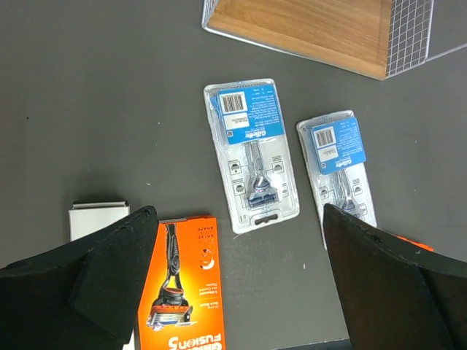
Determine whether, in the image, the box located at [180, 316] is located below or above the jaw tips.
Below

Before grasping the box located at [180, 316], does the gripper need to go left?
Yes

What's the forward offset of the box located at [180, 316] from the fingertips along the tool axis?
0.6 centimeters

